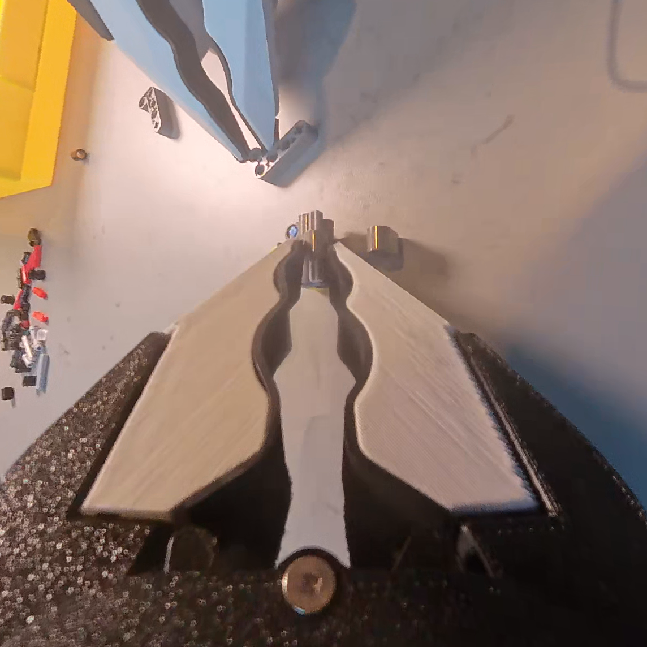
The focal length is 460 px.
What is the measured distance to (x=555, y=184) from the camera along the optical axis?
124mm

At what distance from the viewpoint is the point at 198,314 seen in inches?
4.04

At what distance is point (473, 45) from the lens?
0.140m

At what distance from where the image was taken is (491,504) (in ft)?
0.218

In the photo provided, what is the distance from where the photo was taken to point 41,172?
32.4 centimetres

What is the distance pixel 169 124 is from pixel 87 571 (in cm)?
23.6

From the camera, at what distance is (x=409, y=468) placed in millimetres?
71

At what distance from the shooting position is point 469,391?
8.4 centimetres

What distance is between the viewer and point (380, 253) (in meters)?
0.152

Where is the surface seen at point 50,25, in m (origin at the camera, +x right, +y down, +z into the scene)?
(-0.195, -0.215, 0.313)

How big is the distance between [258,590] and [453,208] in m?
0.121

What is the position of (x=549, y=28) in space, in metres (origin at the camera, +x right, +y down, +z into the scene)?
(0.066, -0.086, 0.127)

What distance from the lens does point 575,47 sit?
122 millimetres

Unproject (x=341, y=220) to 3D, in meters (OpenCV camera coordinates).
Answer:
(0.007, -0.040, 0.169)
